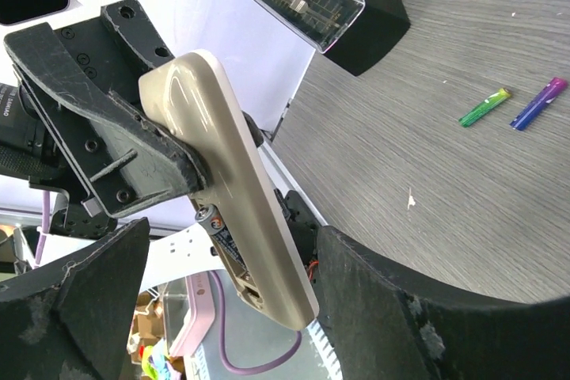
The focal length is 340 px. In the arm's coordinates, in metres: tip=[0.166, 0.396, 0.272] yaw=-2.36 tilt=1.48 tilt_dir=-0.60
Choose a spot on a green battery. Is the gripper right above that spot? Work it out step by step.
Green battery: pixel (489, 103)
Where the gripper would land: (231, 229)
Gap right in the image ≈ 0.022 m
Gap up in the image ≈ 0.153 m
Image right, in the arm's axes = (cos(yaw), sin(yaw)) = (cos(-2.36), sin(-2.36)) = (-0.710, -0.704)
Image up, in the arm's axes = (-sin(yaw), cos(yaw)) = (0.704, -0.710)
Move = gap right * image right + gap up * image up = 0.022 * (-0.710, -0.704) + 0.153 * (0.704, -0.710) = (0.092, -0.124) m
New position = tip + move = (0.166, 0.396) + (0.092, -0.124) = (0.258, 0.272) m
Length of the move = sqrt(0.092^2 + (-0.124)^2) = 0.154 m
Lined up (within 0.02 m)? 0.154 >= 0.02, so no
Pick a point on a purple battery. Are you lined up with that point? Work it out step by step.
Purple battery: pixel (556, 85)
Where the gripper would land: (231, 229)
Gap right in the image ≈ 0.065 m
Gap up in the image ≈ 0.137 m
Image right, in the arm's axes = (cos(yaw), sin(yaw)) = (cos(-2.36), sin(-2.36)) = (-0.710, -0.704)
Image up, in the arm's axes = (-sin(yaw), cos(yaw)) = (0.704, -0.710)
Move = gap right * image right + gap up * image up = 0.065 * (-0.710, -0.704) + 0.137 * (0.704, -0.710) = (0.050, -0.143) m
New position = tip + move = (0.166, 0.396) + (0.050, -0.143) = (0.216, 0.253) m
Length of the move = sqrt(0.050^2 + (-0.143)^2) = 0.151 m
Lined up (within 0.02 m)? 0.151 >= 0.02, so no
